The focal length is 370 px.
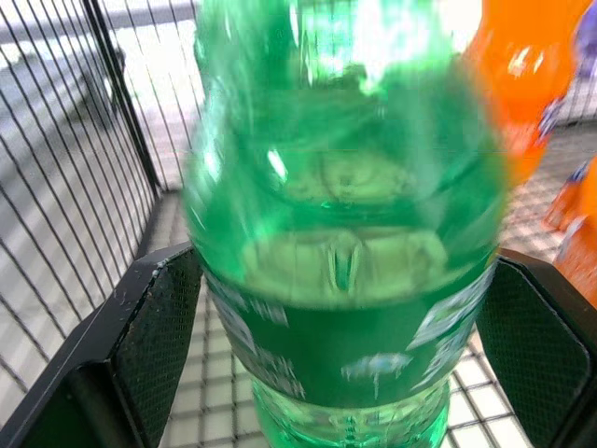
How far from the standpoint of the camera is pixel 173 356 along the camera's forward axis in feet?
0.252

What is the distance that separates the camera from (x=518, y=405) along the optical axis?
0.240 ft

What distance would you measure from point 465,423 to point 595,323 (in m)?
0.103

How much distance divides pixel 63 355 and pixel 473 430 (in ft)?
0.477

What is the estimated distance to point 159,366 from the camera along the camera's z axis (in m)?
0.070

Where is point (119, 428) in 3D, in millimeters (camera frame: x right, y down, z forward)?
(-30, 34, 61)

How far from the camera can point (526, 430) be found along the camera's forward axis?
70 millimetres

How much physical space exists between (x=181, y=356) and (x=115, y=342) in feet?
0.080

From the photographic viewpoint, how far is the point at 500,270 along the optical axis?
0.258 ft

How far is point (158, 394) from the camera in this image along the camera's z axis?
2.74 inches

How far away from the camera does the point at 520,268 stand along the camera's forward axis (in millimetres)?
74

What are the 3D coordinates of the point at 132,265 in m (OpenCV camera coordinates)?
(-0.034, 0.008, 0.076)

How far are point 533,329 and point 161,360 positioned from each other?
7.2 centimetres

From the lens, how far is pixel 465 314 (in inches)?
2.63

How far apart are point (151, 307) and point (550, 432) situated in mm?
75

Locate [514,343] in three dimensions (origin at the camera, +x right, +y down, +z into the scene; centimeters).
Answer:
(4.4, 2.4, 7.5)

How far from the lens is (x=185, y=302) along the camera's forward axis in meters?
0.083

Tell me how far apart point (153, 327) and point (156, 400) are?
0.046 ft
